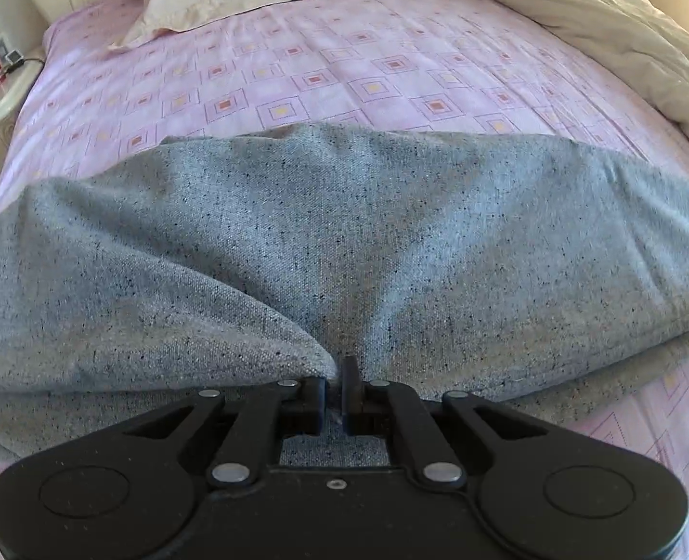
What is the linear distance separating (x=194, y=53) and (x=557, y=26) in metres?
0.583

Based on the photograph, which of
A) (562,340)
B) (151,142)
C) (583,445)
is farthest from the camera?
(151,142)

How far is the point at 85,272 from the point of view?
0.481 feet

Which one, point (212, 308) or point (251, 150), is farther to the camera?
point (251, 150)

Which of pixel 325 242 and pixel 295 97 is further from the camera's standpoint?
pixel 295 97

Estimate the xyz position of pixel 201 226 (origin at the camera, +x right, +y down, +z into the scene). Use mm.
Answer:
(-71, -27, 167)

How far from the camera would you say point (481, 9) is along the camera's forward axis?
18.07 inches

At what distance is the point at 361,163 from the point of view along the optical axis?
19.1cm

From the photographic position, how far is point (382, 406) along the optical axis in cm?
9.6

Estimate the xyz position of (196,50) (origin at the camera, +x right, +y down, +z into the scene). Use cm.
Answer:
(-18.4, -28.9, 35.9)

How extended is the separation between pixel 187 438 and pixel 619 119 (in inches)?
19.55

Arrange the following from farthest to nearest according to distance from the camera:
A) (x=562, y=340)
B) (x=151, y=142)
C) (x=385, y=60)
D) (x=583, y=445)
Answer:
(x=385, y=60) > (x=151, y=142) > (x=562, y=340) > (x=583, y=445)

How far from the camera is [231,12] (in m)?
0.432

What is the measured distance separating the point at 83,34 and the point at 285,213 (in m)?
0.769

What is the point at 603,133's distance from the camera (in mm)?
287

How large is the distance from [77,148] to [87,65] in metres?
0.272

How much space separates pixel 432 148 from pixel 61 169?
336mm

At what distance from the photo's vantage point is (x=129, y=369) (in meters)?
0.128

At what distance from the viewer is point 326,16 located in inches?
15.81

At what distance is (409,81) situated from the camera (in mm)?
304

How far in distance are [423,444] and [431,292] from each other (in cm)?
9.9

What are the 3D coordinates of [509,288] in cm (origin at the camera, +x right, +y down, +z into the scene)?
(8.0, 0.4, 16.4)
